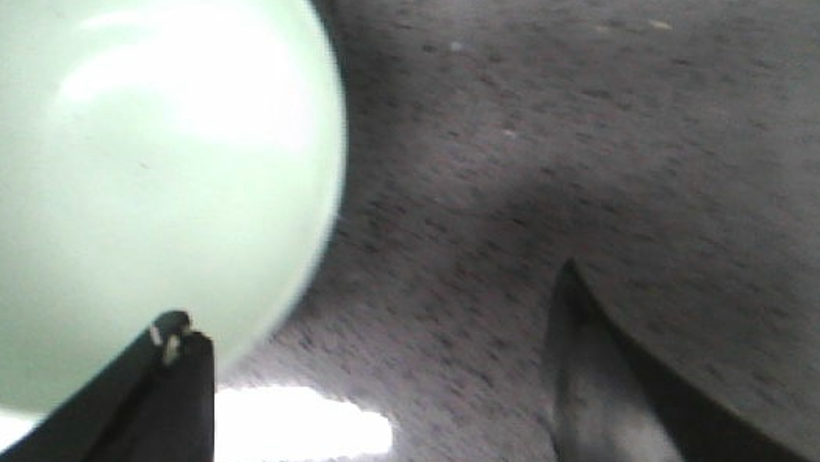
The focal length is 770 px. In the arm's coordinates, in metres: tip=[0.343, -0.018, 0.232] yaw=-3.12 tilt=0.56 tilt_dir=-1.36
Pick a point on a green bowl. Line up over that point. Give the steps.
Green bowl: at (104, 113)
Going straight down, the gripper lands at: (420, 331)
Error right in the picture ≈ -0.099 m
Error up in the picture ≈ 0.069 m
Picture right, in the arm's axes = (cos(yaw), sin(yaw)) = (cos(-3.12), sin(-3.12)) = (-1.000, -0.022)
Picture up, in the arm's axes = (-sin(yaw), cos(yaw)) = (0.022, -1.000)
Move = error right × picture right + error up × picture up = -0.099 × (-1.000, -0.022) + 0.069 × (0.022, -1.000) = (0.101, -0.067) m
New position = tip + move = (0.343, -0.018) + (0.101, -0.067) = (0.444, -0.085) m
Distance to move = √(0.101² + (-0.067)²) = 0.121 m
Lined up before moving (within 0.02 m)? 0.121 ≥ 0.02, so no
